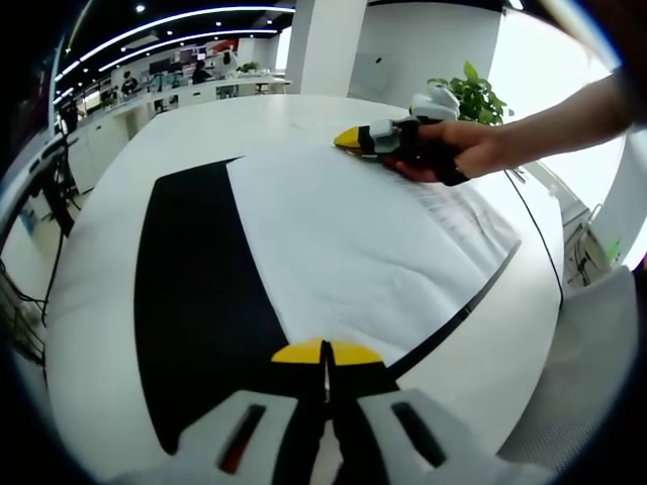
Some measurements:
[INFO] further back: the spot at [391, 392] or the spot at [283, 154]: the spot at [283, 154]
[INFO] 3D distance between the spot at [457, 245] and the spot at [255, 173]: 25.0 cm
[INFO] the spot at [290, 359] camera range: 8.9 cm
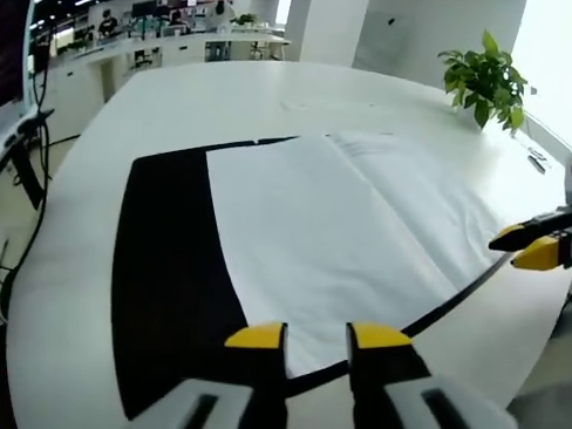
[INFO] further back: the spot at [227, 178] or the spot at [353, 267]: the spot at [227, 178]
[INFO] 3D distance between the spot at [461, 176] and the spot at [263, 34]: 289.7 cm
[INFO] the spot at [461, 176] camera range: 36.6 cm
